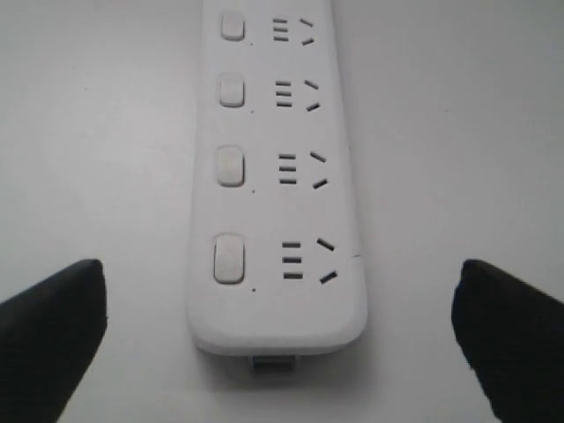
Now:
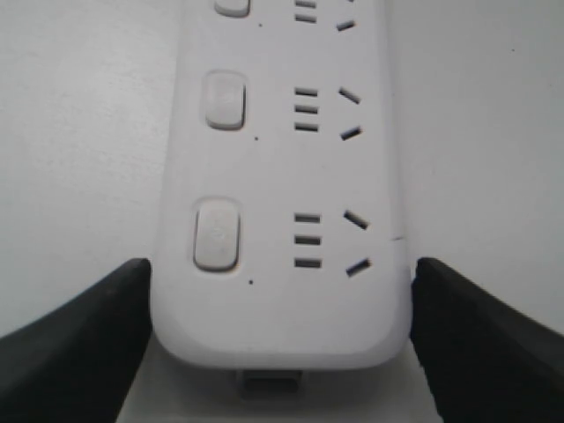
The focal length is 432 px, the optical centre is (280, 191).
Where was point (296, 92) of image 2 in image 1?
[280, 156]
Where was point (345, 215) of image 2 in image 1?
[318, 241]
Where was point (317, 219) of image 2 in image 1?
[298, 245]
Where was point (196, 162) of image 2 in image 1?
[212, 210]
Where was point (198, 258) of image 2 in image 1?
[217, 275]
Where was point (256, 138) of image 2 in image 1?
[253, 191]
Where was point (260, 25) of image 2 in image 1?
[252, 111]
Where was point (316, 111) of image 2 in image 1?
[295, 169]
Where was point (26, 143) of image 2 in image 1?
[91, 203]
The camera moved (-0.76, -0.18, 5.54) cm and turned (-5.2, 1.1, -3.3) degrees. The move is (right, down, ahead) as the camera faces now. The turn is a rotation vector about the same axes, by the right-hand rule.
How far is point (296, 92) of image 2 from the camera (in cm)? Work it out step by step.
In image 1: (280, 156)
Lens distortion: small
Without the rotation = (280, 156) rotated by (5.2, -1.1, 3.3) degrees = (275, 116)
Parallax in y = 116 − 92 = 24 px
Pixels from centre = 116 − 191 = -75 px
Depth = (focal length × move down − pixels from centre × move ahead) ÷ parallax = (432 × (-0.18) − (-75) × 5.54) ÷ 24 = (-77.76 − (-415.5)) ÷ 24 = 337.74 ÷ 24 = 14.1 cm
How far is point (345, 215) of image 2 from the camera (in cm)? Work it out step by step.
In image 1: (318, 241)
Lens distortion: small
Without the rotation = (318, 241) rotated by (5.2, -1.1, 3.3) degrees = (308, 203)
Parallax in x = 308 − 345 = -37 px
Pixels from centre = 308 − 280 = 28 px
Depth = (focal length × move right − pixels from centre × move ahead) ÷ parallax = (432 × (-0.76) − 28 × 5.54) ÷ (-37) = (-328.32 − 155.12) ÷ (-37) = -483.44 ÷ (-37) = 13.1 cm
